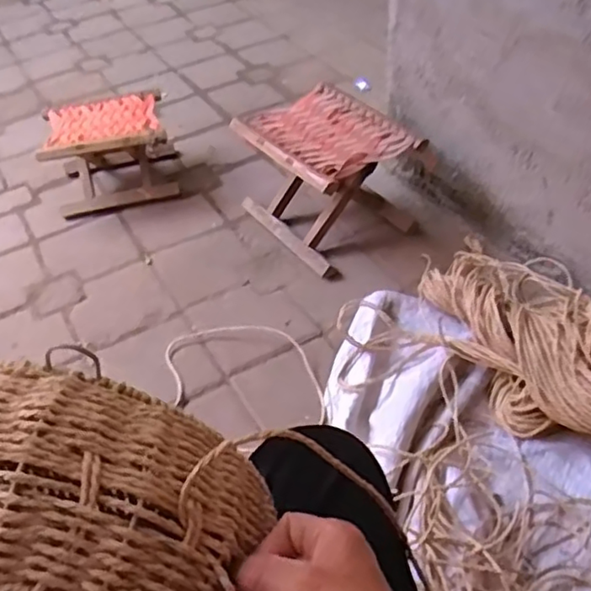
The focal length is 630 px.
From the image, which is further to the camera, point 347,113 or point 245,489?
point 347,113

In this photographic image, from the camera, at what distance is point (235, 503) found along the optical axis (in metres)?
0.368

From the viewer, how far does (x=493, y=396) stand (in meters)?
1.061

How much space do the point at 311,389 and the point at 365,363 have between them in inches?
4.18

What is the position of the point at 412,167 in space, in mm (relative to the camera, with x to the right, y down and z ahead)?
(283, -309, 1521)

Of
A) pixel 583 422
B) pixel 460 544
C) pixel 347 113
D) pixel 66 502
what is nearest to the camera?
pixel 66 502

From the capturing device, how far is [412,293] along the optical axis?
50.24 inches

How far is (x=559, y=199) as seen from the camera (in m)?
1.148

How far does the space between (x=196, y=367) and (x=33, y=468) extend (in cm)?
84.3

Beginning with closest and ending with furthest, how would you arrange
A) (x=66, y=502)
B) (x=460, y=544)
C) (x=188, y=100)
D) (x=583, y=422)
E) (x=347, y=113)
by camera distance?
(x=66, y=502), (x=460, y=544), (x=583, y=422), (x=347, y=113), (x=188, y=100)

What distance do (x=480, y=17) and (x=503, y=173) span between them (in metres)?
0.294

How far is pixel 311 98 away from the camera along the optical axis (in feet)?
4.536

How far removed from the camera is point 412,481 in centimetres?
91.2

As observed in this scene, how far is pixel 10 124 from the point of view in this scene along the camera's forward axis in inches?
75.28

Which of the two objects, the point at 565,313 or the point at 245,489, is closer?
the point at 245,489

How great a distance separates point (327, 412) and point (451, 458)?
0.699 feet

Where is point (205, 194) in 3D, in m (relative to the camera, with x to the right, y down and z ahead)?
(-0.223, -0.250, 1.558)

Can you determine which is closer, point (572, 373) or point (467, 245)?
point (572, 373)

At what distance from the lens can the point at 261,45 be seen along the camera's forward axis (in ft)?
7.174

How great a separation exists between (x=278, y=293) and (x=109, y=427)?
0.960 m

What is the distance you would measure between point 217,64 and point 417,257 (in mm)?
1163

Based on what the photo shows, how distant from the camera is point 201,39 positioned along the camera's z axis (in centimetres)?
230.0

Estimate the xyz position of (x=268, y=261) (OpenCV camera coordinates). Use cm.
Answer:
(-5.8, -7.4, 136.5)
